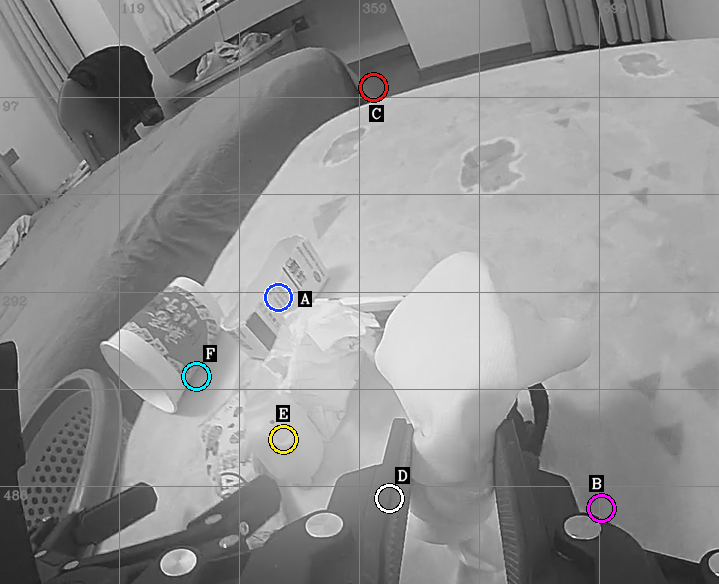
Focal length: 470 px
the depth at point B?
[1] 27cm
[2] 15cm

2

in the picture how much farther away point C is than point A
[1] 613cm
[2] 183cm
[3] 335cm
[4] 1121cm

2

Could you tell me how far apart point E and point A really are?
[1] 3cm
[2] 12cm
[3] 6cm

2

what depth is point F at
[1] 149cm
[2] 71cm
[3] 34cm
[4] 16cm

3

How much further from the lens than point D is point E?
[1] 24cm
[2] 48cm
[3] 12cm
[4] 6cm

3

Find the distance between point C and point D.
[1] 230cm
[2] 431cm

1

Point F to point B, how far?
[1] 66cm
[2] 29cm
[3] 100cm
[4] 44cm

2

